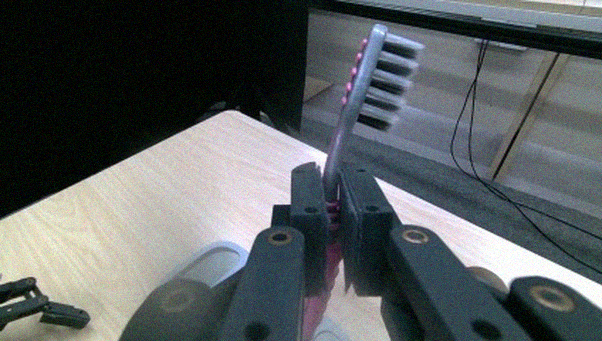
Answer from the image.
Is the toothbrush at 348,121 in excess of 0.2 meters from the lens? no
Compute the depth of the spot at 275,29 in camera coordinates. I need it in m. 1.274 meters
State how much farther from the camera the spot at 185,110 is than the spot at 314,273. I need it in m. 1.192 meters
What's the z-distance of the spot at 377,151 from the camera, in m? 1.737 meters
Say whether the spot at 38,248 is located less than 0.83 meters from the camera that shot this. yes
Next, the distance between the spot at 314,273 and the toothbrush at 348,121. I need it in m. 0.047 meters
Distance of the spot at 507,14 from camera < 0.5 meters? no
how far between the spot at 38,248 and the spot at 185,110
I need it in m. 0.944 meters
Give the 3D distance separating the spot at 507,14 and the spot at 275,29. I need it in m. 0.812 meters
